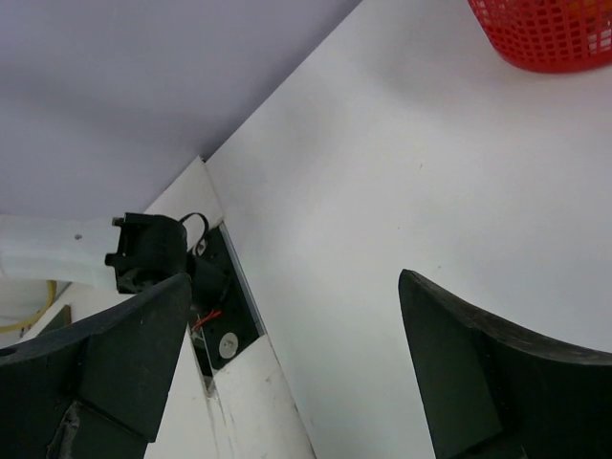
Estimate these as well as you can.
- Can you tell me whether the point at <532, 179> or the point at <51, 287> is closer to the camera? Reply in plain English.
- Of the two, the point at <532, 179> and the point at <51, 287>, the one nearest the camera is the point at <532, 179>.
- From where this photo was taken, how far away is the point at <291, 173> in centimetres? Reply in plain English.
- Seen from the camera, the point at <291, 173> lies at a depth of 51.8 centimetres.
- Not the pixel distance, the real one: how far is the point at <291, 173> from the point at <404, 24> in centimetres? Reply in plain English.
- The estimated distance from the point at <404, 24> to the point at <291, 173> is 25.9 centimetres.
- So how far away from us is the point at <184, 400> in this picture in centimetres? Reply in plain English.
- The camera sees the point at <184, 400> at a depth of 45.6 centimetres.
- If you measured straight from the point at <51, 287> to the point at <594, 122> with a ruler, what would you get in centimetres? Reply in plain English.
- The real-world distance between the point at <51, 287> and the point at <594, 122> is approximately 91.0 centimetres.
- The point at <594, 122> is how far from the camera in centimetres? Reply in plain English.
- The depth of the point at <594, 122> is 31.3 centimetres.
